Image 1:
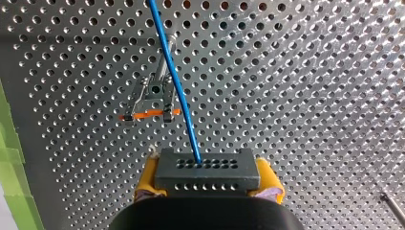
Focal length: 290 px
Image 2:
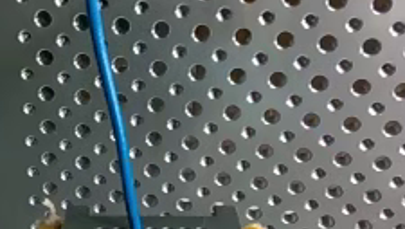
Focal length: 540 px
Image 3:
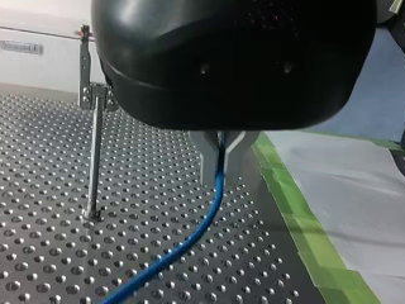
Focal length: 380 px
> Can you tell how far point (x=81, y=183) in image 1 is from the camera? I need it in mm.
432 mm
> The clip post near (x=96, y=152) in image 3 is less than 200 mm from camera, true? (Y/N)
N
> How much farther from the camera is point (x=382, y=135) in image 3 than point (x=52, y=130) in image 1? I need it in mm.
492 mm
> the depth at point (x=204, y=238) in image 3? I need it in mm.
352 mm
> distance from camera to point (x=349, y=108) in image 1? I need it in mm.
372 mm
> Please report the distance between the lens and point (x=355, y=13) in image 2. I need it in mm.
265 mm
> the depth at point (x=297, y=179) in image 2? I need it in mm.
300 mm
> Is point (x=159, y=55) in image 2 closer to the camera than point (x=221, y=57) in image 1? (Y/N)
Y
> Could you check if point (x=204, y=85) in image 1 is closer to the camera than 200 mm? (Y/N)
N
